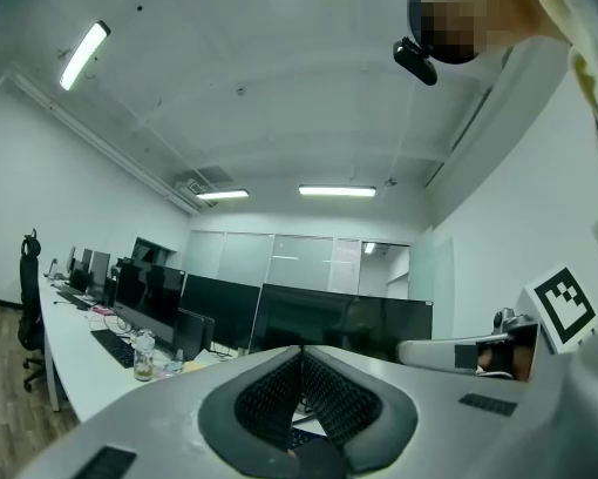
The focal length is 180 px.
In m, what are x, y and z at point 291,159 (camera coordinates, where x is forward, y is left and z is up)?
(3.130, 0.136, 1.475)

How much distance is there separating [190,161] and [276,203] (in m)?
2.030

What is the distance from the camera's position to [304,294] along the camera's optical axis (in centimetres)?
59.1

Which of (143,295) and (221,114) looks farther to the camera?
(221,114)

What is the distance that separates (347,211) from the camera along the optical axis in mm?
3304

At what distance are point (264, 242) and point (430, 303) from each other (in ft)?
10.423

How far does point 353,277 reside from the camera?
291.7 centimetres

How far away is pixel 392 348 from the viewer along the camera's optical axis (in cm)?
45.8

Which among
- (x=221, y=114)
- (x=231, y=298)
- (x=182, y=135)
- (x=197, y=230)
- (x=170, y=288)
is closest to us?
(x=170, y=288)

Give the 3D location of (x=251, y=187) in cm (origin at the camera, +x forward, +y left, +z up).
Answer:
(394.3, 107.9, 120.9)

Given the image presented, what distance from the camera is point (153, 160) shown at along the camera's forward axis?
2.967 m

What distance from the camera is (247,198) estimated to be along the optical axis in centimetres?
387.4

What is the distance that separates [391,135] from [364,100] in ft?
2.384

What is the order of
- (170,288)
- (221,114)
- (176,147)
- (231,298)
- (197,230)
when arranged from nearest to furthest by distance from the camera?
(170,288) < (231,298) < (221,114) < (176,147) < (197,230)

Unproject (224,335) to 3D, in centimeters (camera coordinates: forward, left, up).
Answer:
(90.4, 44.3, -55.8)

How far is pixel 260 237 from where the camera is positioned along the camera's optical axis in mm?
3509

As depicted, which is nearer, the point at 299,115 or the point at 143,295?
the point at 143,295

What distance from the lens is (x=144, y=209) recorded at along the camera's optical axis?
3.001 metres

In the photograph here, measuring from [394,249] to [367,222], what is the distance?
2.392 feet

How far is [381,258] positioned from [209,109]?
3.791 meters

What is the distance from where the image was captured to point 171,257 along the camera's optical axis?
151.55 inches

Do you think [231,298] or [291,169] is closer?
[231,298]

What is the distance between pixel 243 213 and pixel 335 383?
13.044 feet
